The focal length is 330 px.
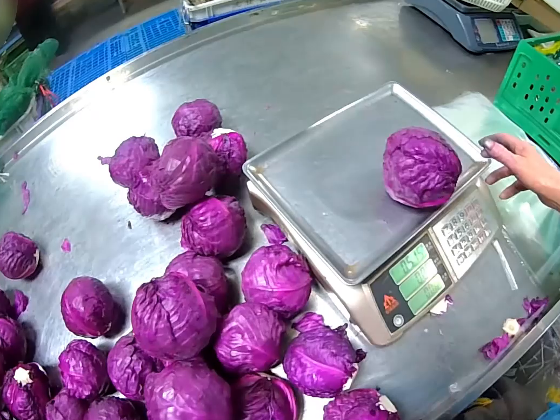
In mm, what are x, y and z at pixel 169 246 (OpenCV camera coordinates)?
(-203, 61, 582)

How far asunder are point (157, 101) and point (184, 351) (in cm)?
64.7

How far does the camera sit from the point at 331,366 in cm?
38.0

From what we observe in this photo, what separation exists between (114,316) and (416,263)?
52.1 centimetres

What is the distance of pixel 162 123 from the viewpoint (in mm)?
724

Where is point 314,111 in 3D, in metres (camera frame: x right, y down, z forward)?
(0.069, -0.219, 0.711)

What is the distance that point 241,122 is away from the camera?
0.701 m

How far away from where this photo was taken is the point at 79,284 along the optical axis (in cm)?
46.4

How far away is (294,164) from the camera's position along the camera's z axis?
1.665 feet

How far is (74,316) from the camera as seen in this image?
17.27 inches

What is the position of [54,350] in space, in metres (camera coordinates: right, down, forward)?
(-0.464, 0.245, 0.501)

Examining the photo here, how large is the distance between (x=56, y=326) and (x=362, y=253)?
599 millimetres

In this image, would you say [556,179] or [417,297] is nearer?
[556,179]

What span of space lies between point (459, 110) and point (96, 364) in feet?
2.970

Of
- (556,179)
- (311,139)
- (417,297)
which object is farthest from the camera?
(311,139)

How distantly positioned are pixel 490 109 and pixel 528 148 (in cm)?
47.0

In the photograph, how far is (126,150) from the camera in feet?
1.911

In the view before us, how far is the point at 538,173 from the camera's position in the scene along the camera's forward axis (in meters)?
0.288

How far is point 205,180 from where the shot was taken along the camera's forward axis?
47.8 cm

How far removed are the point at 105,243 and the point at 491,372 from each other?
736 mm

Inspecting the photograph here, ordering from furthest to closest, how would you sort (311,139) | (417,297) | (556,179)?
1. (311,139)
2. (417,297)
3. (556,179)
